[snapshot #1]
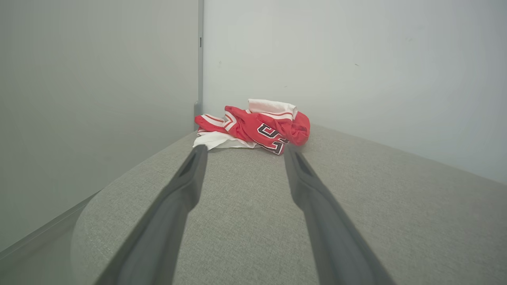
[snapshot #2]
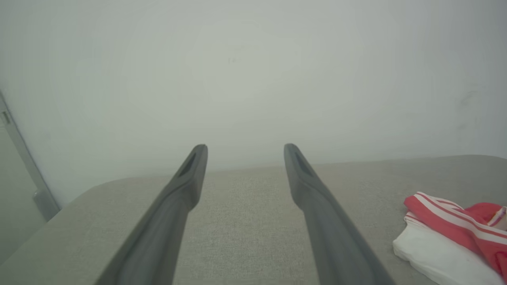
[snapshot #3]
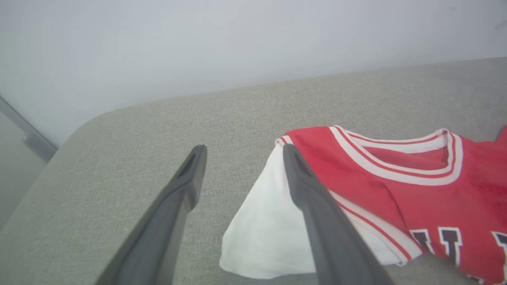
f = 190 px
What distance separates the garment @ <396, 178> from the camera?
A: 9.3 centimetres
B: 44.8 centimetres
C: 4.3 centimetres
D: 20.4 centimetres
D
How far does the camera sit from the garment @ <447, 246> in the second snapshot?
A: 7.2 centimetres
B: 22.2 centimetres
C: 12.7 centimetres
B
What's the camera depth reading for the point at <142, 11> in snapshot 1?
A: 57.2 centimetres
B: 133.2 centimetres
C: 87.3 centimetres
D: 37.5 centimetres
A
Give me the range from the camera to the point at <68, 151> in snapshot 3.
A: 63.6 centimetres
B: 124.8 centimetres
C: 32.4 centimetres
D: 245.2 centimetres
C
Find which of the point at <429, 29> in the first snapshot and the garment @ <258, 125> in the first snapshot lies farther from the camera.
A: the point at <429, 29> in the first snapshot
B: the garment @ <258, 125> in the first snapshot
A
